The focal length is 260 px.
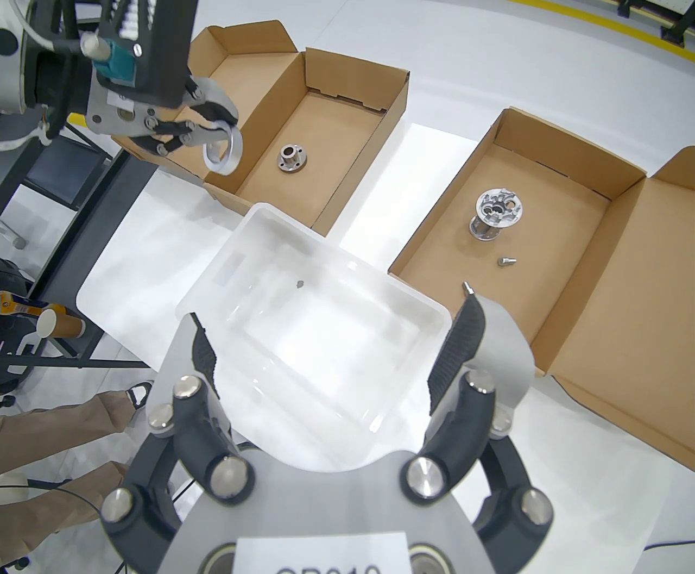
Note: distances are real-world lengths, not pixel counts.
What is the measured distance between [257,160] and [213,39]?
0.919 feet

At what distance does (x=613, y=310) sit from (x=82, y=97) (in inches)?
20.51

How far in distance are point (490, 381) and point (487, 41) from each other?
5.580 feet

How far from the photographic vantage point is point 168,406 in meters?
0.08

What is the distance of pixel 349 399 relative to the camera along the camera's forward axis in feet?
1.22

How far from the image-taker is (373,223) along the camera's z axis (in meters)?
0.42

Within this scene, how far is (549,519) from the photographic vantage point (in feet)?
0.19

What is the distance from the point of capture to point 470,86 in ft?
3.55

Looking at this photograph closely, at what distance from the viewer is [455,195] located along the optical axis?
0.41 metres

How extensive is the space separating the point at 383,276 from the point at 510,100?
1241 millimetres

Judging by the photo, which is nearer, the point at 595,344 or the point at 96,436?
the point at 595,344

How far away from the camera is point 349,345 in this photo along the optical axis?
389 millimetres

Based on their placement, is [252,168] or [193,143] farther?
[252,168]

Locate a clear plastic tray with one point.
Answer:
(210, 270)

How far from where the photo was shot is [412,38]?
1.20 meters

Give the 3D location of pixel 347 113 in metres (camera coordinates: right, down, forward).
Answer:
(0.012, -0.319, 0.475)

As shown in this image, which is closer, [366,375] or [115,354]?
[366,375]

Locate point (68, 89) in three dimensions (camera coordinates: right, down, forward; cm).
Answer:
(-18.1, -13.1, 15.4)
